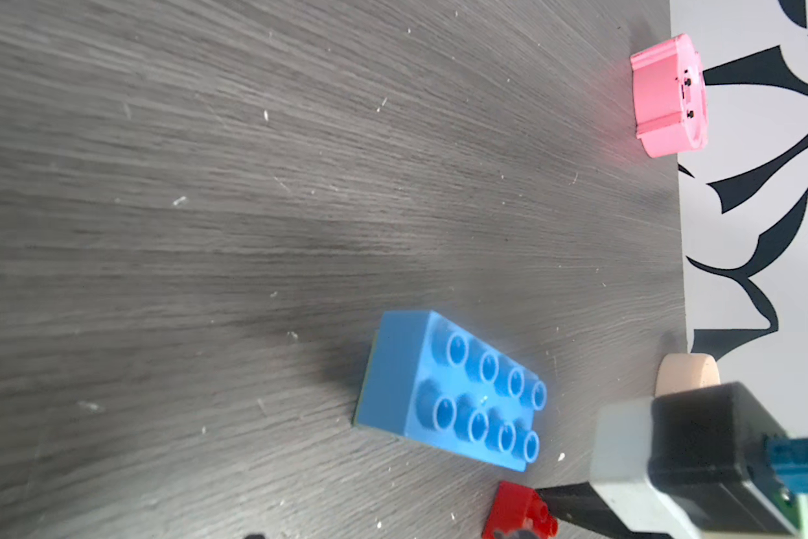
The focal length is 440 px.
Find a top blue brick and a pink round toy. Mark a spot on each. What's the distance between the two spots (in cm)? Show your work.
Top blue brick: pixel (444, 393), depth: about 11.7 cm
Pink round toy: pixel (669, 90), depth: about 42.0 cm
Gap in the image plane: about 34.2 cm
Depth gap = 42.0 - 11.7 = 30.3 cm
Straight-line distance = sqrt(gap in the image plane^2 + depth gap^2) = sqrt(34.2^2 + 30.3^2) = 45.7 cm
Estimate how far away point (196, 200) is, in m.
0.13
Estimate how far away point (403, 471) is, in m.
0.19
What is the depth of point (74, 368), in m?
0.11
